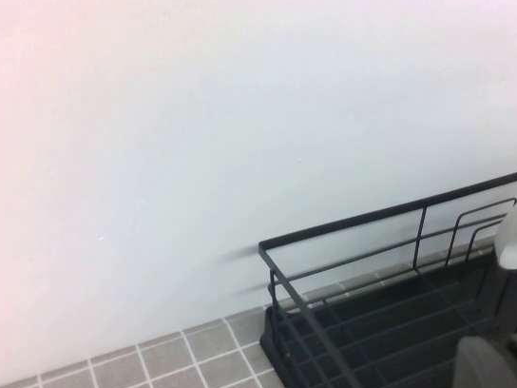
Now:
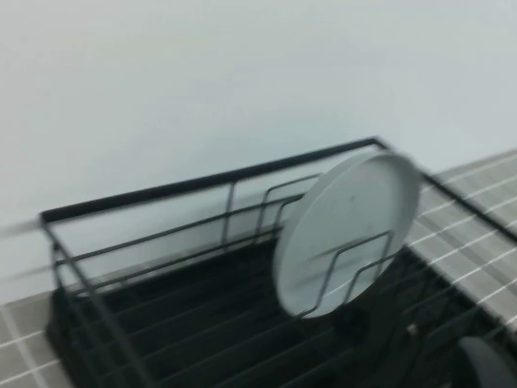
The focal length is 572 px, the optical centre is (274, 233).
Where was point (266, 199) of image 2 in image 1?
[458, 223]
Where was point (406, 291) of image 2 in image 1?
out of view
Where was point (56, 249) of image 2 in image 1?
[274, 272]
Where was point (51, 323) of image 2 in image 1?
[264, 335]
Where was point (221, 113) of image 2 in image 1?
[417, 145]
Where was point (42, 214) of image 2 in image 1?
[260, 243]
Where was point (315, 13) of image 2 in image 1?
[513, 44]
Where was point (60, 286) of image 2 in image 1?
[274, 303]
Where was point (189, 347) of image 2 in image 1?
[388, 365]
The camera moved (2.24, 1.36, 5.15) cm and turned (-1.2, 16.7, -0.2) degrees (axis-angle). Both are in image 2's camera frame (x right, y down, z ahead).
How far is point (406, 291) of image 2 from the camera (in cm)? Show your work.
In image 1: out of view, so can't triangulate
Depth by eye ≈ 68.4 cm
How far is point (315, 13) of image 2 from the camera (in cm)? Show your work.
In image 1: (513, 44)
Lens distortion: small
With the camera's turn undone = (513, 44) rotated by (1.2, -16.7, 0.2) degrees = (335, 45)
Shift in y = 45 - 13 = 32 px
Pixels from centre = 45 - 233 = -188 px
Depth = (focal length * move down - pixels from centre * move ahead) / shift = (572 * 1.36 - (-188) * 5.15) / 32 = (777.92 - (-968.2)) / 32 = 1746.12 / 32 = 54.6 cm
